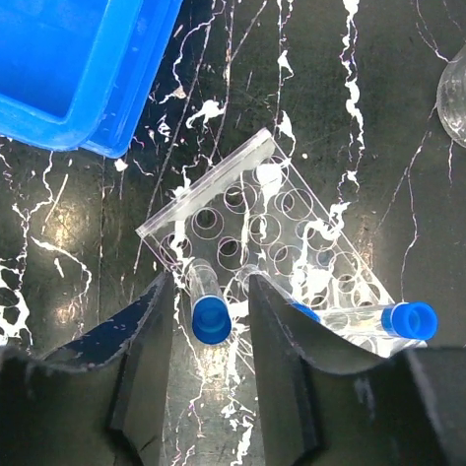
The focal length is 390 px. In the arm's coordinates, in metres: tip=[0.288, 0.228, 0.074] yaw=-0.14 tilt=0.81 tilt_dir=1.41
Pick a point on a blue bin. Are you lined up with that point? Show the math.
Blue bin: pixel (50, 71)
Going straight down, the gripper lands at: (211, 284)
Gap right in the picture ≈ -0.081 m
Gap up in the picture ≈ 0.101 m
Picture right, in the arm's axes = (cos(yaw), sin(yaw)) = (cos(-0.14), sin(-0.14)) = (0.990, -0.140)
Picture up, in the arm's axes = (-sin(yaw), cos(yaw)) = (0.140, 0.990)
Move = gap right · picture right + gap up · picture up = -0.081 · (0.990, -0.140) + 0.101 · (0.140, 0.990) = (-0.066, 0.111) m
New position = tip + move = (0.288, 0.228) + (-0.066, 0.111) = (0.222, 0.339) m
Length of the move = √((-0.066)² + 0.111²) = 0.129 m
Lined up (within 0.02 m)? 0.129 ≥ 0.02, so no
